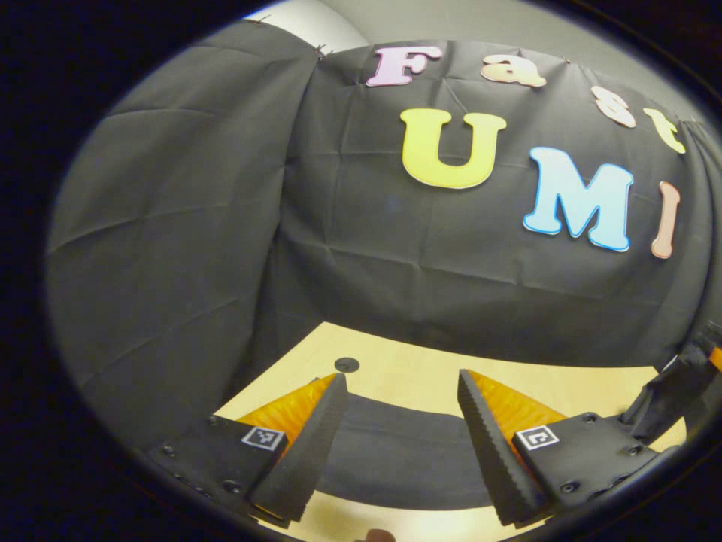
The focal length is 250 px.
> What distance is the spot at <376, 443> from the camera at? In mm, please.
297 millimetres
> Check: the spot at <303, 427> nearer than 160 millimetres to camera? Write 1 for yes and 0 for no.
1
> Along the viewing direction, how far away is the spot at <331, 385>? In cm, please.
12.1 centimetres
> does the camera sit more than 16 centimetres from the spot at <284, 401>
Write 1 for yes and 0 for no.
0
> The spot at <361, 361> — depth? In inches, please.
19.9 inches
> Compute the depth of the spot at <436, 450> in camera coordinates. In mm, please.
272 millimetres
